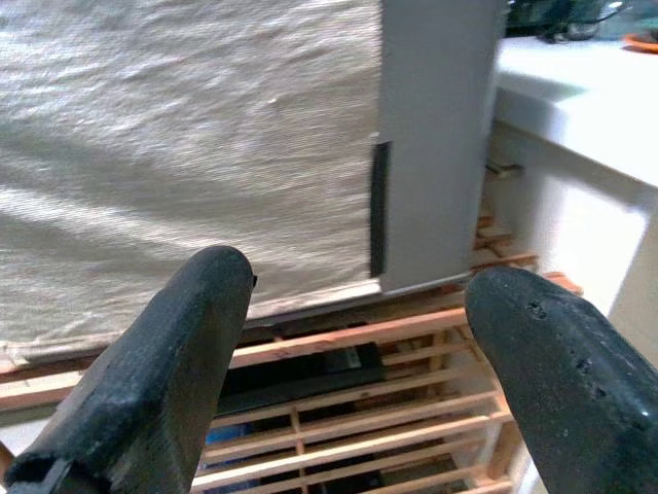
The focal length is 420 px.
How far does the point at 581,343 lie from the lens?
0.210 ft

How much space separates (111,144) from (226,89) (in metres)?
0.076

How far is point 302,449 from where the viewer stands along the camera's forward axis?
0.489 meters

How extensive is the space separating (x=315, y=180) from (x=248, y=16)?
109 mm

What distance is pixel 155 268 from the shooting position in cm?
30.2

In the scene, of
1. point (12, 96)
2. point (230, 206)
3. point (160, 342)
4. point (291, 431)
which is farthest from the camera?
point (291, 431)

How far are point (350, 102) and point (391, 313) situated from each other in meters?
0.197

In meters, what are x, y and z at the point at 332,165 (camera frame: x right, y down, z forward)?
(0.002, -0.055, 0.290)

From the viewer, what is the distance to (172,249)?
294 mm

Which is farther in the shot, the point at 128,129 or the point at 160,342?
the point at 128,129

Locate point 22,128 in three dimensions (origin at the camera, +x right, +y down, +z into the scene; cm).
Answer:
(-17.4, -6.5, 23.4)

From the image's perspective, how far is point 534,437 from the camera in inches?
3.06

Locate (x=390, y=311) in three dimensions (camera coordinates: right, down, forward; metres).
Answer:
(0.056, 0.063, 0.381)

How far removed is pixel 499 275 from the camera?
9.1cm

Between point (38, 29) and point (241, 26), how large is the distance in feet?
0.336

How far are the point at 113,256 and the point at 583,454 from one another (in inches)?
11.63

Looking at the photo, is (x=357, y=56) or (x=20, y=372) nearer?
(x=357, y=56)

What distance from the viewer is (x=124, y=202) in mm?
269

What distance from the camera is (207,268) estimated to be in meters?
0.085

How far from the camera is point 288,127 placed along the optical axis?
0.267 meters

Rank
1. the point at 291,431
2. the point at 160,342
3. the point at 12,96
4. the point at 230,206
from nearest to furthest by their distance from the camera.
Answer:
the point at 160,342
the point at 12,96
the point at 230,206
the point at 291,431

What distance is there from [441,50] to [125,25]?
0.180 m
